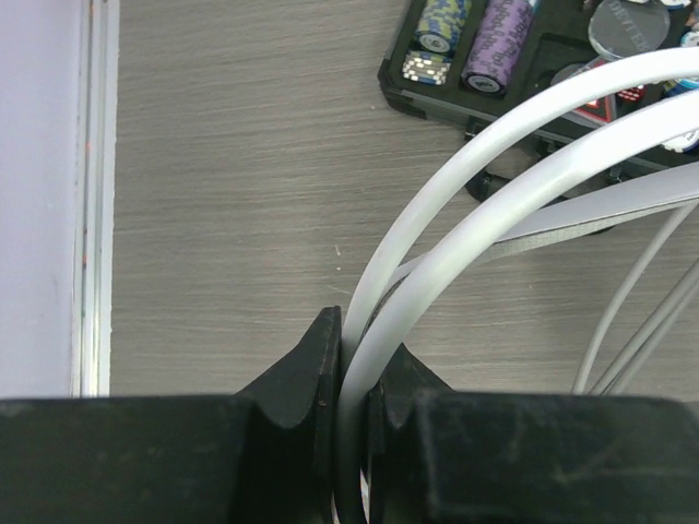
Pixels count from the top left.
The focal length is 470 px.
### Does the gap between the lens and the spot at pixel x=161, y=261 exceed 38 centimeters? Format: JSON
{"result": true}

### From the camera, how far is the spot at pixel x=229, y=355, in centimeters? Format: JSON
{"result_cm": 46.9}

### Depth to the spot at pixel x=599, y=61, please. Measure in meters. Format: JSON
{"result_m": 0.379}

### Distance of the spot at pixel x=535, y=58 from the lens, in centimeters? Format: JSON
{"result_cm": 39.6}

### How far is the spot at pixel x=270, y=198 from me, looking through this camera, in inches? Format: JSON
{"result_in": 18.7}

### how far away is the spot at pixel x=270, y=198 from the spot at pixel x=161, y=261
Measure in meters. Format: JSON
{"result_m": 0.133}

